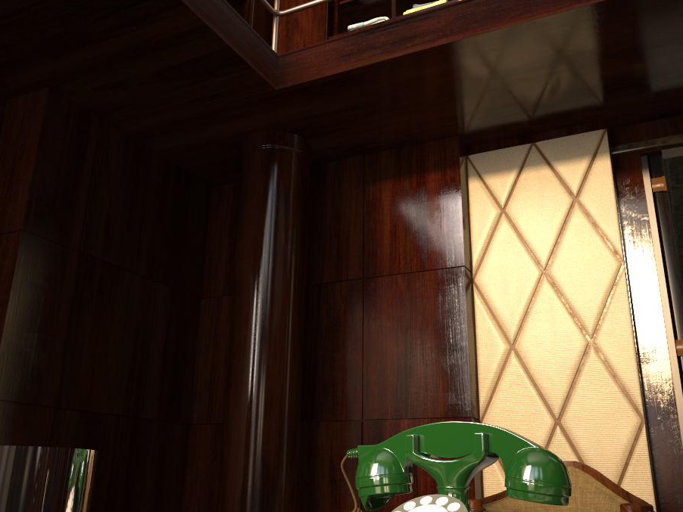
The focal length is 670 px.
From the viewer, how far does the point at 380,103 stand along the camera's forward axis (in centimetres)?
273

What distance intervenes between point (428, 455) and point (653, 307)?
2324mm

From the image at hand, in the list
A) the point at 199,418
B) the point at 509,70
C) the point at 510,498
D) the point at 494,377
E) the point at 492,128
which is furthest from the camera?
the point at 199,418

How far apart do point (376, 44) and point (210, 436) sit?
1868mm

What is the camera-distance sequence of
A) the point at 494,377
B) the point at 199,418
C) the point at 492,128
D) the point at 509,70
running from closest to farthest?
the point at 509,70 < the point at 494,377 < the point at 492,128 < the point at 199,418

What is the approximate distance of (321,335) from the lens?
298 cm

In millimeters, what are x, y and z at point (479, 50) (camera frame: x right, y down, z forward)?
(493, -735, 2382)

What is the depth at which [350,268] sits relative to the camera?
3.01 metres

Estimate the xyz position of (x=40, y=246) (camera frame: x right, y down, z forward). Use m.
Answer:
(-1.13, -0.03, 2.51)

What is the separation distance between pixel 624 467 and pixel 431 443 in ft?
6.93

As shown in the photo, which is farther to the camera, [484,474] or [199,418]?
[199,418]

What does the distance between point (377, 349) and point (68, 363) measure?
1.22m

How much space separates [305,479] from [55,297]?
48.8 inches

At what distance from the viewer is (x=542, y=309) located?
2.67 m

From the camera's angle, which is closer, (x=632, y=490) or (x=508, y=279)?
(x=632, y=490)

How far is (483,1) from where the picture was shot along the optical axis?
91.9 inches

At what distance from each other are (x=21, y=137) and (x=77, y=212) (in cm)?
36

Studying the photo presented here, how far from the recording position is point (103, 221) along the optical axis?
2.82 meters

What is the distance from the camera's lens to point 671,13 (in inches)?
85.6

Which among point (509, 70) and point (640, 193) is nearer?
point (509, 70)

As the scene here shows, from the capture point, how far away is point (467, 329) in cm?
269

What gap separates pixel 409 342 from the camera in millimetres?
2779

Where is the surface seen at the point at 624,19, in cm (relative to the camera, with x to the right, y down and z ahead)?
(94, -78, 221)
